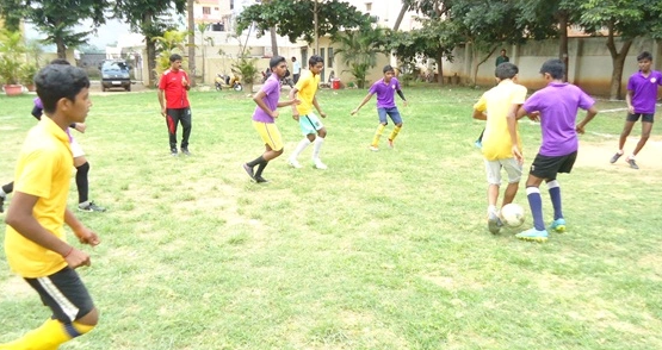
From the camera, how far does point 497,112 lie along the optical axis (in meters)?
5.16

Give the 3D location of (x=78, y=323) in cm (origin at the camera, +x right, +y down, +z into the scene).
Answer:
(-117, 69, 248)

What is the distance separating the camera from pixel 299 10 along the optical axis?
23.4m

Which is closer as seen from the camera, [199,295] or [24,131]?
[199,295]

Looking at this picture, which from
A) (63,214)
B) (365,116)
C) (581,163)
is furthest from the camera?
(365,116)

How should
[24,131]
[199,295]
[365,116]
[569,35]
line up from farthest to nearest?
1. [569,35]
2. [365,116]
3. [24,131]
4. [199,295]

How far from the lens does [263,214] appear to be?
583cm

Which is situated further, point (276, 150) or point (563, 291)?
point (276, 150)

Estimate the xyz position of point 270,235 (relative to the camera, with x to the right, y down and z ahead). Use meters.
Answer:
(-0.59, 0.58, 5.19)

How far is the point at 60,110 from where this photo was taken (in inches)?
95.2

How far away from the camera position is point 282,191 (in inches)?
271

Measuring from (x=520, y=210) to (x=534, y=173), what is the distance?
0.37 m

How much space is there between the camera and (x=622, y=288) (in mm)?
3996

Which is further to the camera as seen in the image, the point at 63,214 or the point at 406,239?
the point at 406,239

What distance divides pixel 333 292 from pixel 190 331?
1.06 m

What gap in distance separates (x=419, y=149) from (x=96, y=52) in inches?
2047

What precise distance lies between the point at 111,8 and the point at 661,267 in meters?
30.4

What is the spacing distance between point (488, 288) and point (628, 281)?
1.10 metres

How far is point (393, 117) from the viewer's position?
381 inches

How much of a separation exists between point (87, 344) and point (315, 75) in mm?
5367

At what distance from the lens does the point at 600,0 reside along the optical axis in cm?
1556

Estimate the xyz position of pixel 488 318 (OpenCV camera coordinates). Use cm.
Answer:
(102, 94, 351)

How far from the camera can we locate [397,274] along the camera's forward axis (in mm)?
4214
